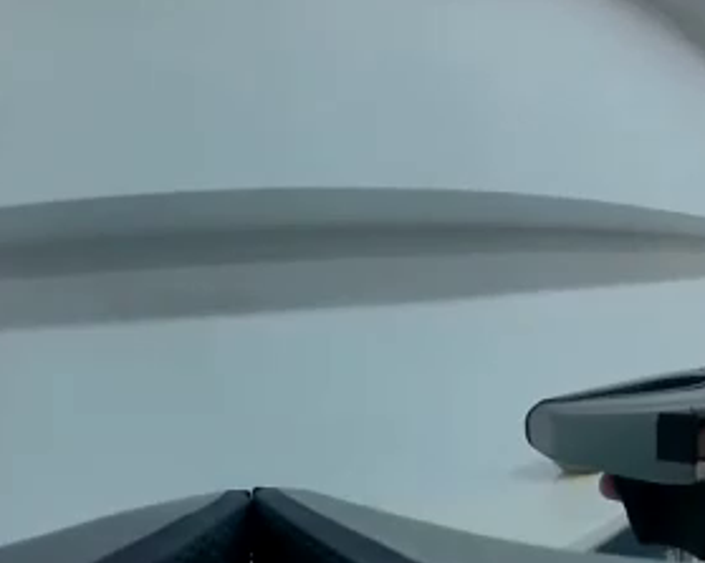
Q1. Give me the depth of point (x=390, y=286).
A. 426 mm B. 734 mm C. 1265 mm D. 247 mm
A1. B.

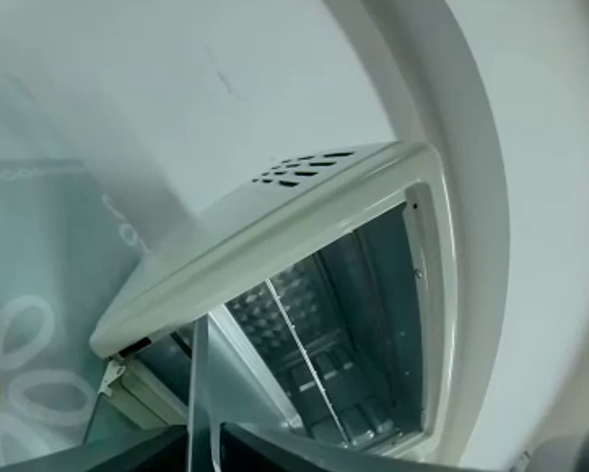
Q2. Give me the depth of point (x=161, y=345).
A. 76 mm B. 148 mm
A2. B.

